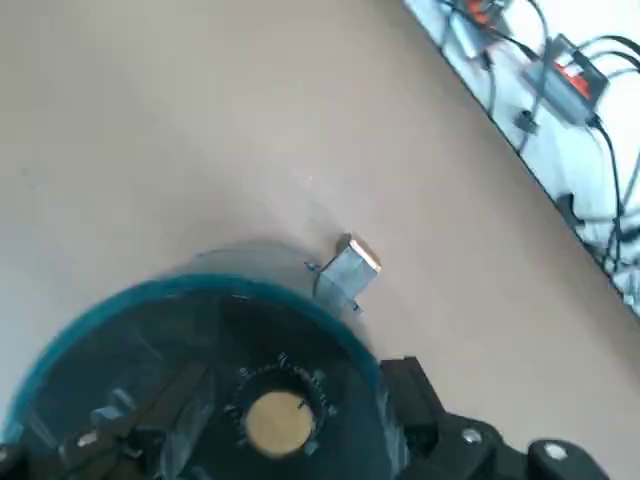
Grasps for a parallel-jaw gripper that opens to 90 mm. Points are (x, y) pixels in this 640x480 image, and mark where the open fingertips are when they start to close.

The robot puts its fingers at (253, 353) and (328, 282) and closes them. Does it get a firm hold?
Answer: No

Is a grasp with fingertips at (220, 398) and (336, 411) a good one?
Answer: Yes

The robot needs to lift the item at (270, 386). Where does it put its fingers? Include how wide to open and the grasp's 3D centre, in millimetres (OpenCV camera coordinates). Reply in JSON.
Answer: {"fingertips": [[219, 398], [337, 412]], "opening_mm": 59, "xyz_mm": [-22, 81, 193]}

